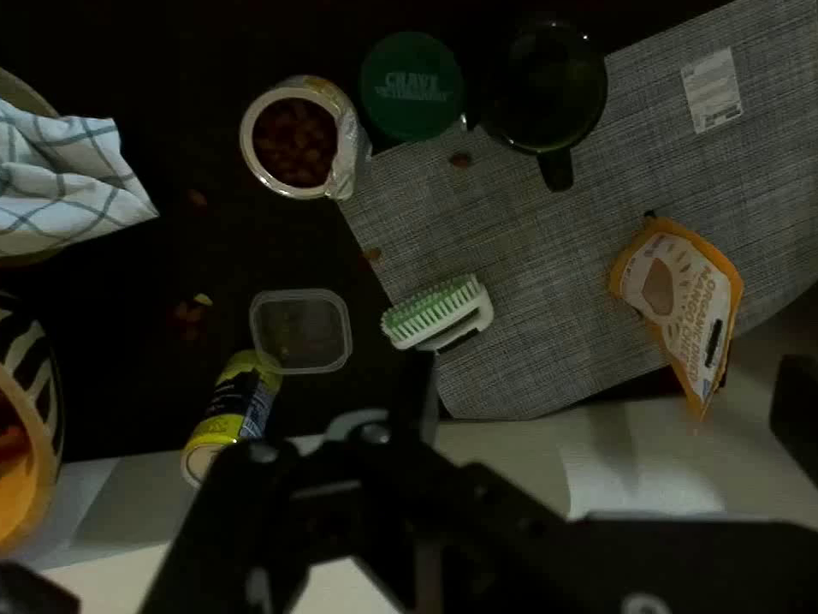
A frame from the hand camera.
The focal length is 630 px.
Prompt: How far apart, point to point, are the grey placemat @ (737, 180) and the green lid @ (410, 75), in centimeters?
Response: 31.5 centimeters

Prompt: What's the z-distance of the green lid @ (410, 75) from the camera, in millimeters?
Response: 513 millimeters

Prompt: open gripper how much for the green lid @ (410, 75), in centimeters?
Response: 8.3 centimeters

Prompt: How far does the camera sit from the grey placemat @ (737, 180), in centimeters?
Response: 58.8 centimeters

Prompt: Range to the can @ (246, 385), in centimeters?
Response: 57.4 centimeters

